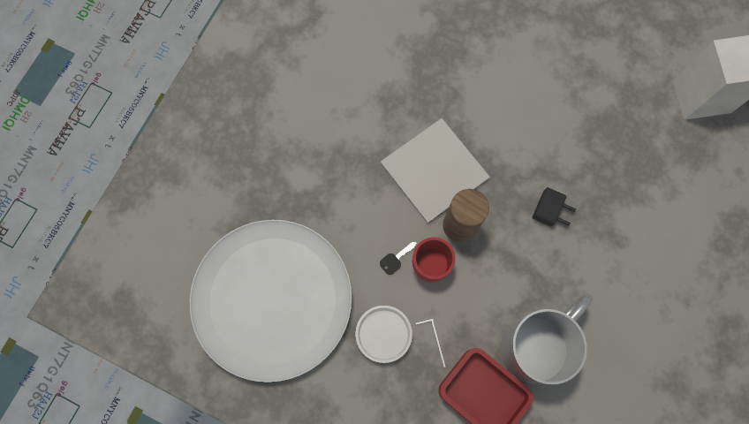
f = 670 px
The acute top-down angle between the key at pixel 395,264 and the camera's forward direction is 51°.
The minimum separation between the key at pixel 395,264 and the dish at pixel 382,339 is 1.6 inches.
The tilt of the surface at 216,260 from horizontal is 32°.
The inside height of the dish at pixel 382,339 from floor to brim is 0.4 inches.
